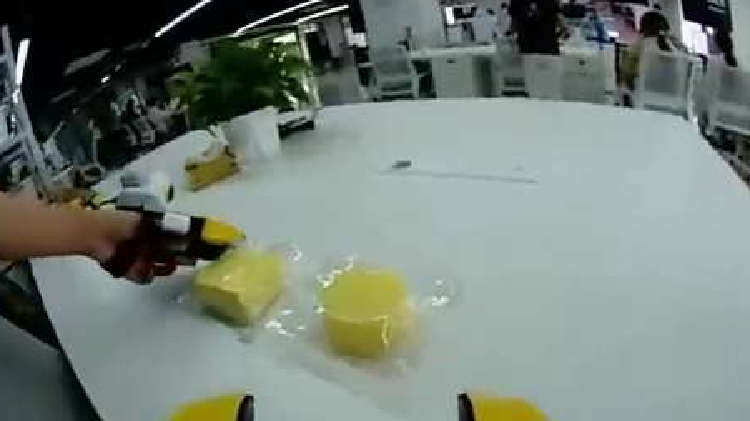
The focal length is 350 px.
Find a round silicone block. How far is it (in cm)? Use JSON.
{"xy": [366, 310], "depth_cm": 27.7}
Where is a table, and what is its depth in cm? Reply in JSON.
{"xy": [619, 283], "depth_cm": 27.2}
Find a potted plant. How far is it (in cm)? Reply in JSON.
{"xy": [240, 92], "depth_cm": 75.6}
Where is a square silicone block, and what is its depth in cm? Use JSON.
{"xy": [240, 285], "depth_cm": 34.3}
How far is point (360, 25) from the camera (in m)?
4.953
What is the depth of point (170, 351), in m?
0.335
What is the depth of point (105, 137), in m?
4.290
